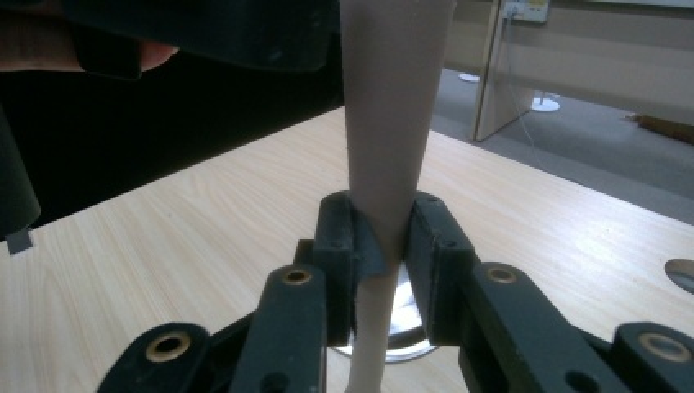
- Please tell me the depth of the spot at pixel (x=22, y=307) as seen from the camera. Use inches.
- 13.1 in
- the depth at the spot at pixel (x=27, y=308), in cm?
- 33.1 cm
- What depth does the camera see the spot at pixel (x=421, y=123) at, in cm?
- 6.7 cm
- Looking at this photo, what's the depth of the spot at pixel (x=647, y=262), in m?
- 0.343 m
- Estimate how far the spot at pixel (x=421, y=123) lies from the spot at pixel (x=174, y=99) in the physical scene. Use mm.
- 589 mm
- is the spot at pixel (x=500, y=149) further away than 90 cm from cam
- Yes
